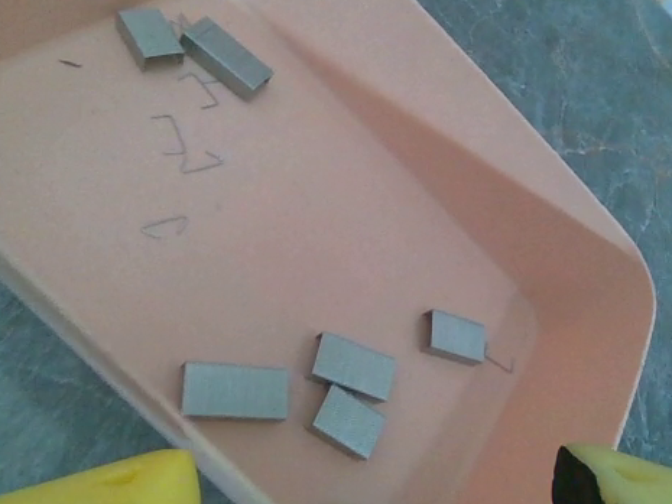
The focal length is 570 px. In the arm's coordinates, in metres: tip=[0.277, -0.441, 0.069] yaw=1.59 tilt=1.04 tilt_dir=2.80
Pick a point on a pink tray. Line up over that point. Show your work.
Pink tray: at (382, 191)
Spot straight below the gripper: (265, 502)
Gap right in the picture ≈ 0.031 m
Gap up in the picture ≈ 0.096 m
Picture right, in the arm's axes = (cos(yaw), sin(yaw)) = (cos(1.59), sin(1.59)) = (-0.019, 1.000)
Picture up, in the arm's axes = (-sin(yaw), cos(yaw)) = (-1.000, -0.019)
Move = gap right × picture right + gap up × picture up = 0.031 × (-0.019, 1.000) + 0.096 × (-1.000, -0.019) = (-0.097, 0.029) m
Target = tip + move = (0.277, -0.441) + (-0.097, 0.029) = (0.180, -0.412) m
Length of the move = √((-0.097)² + 0.029²) = 0.101 m
Lined up to begin with (within 0.02 m)? 0.101 ≥ 0.02, so no
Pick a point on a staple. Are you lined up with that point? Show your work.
Staple: at (208, 44)
Spot straight below the gripper: (265, 502)
Gap right in the picture ≈ -0.033 m
Gap up in the picture ≈ 0.125 m
Picture right, in the arm's axes = (cos(yaw), sin(yaw)) = (cos(1.59), sin(1.59)) = (-0.019, 1.000)
Picture up, in the arm's axes = (-sin(yaw), cos(yaw)) = (-1.000, -0.019)
Move = gap right × picture right + gap up × picture up = -0.033 × (-0.019, 1.000) + 0.125 × (-1.000, -0.019) = (-0.124, -0.035) m
Target = tip + move = (0.277, -0.441) + (-0.124, -0.035) = (0.153, -0.476) m
Length of the move = √((-0.124)² + (-0.035)²) = 0.129 m
Lined up (within 0.02 m)? 0.129 ≥ 0.02, so no
